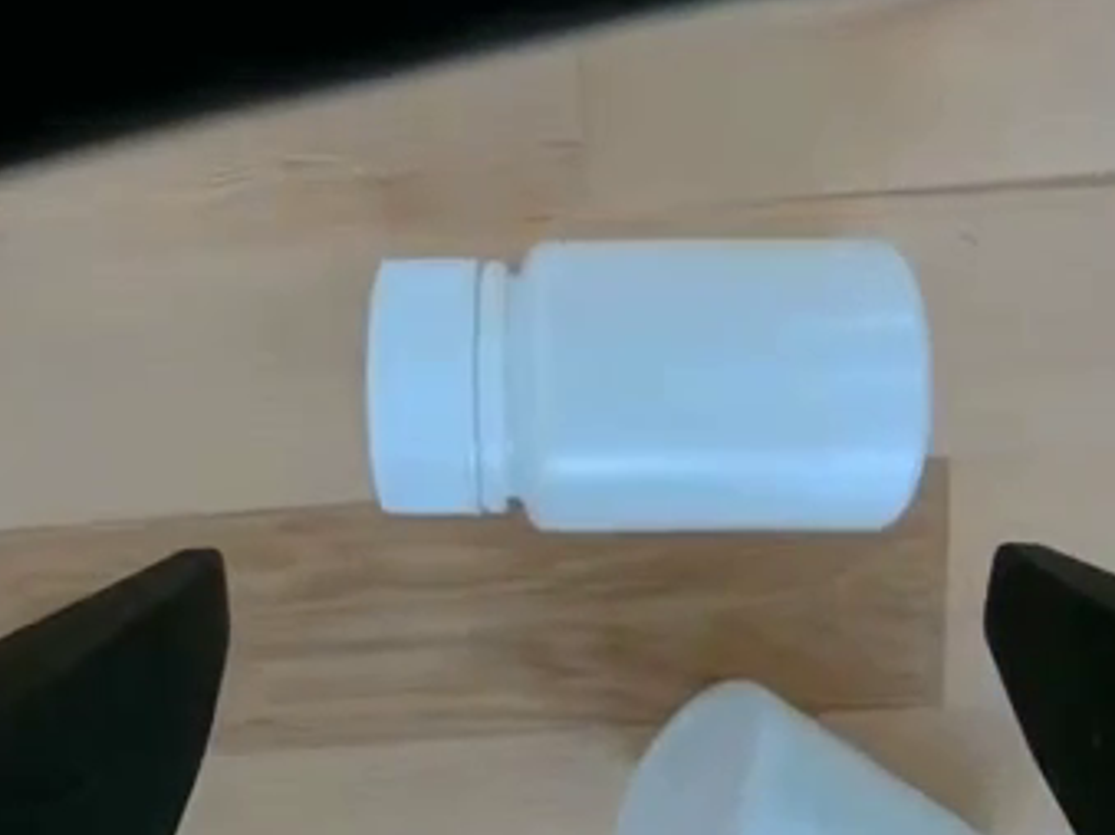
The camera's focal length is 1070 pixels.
How long does the small white plastic pill bottle at pixel (639, 386) measure from end to end, in centimetres? No need to be exact.
7 cm

How long does the cap at pixel (422, 313) measure from end to end, in centimetres? No need to be exact.
3 cm

How wide is the small white plastic pill bottle at pixel (639, 386) from the gripper's point of view, in centimetres? No need to be exact.
4 cm

Range to the cap at pixel (422, 313), in centimetres? No need to be exact.
14 cm

